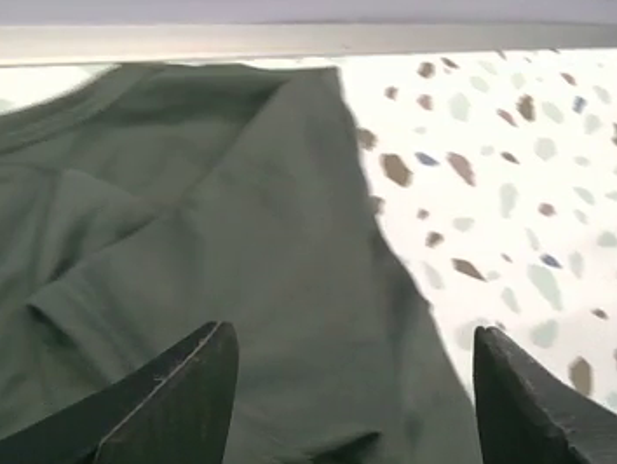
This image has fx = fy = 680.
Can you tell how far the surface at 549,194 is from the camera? 36.7 centimetres.
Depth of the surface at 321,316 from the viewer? 28.1 centimetres.
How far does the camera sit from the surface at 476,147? 36.2 centimetres.
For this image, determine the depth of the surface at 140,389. 10.6 centimetres.
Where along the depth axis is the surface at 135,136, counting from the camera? 28.6 centimetres.
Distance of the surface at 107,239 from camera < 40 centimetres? Yes.
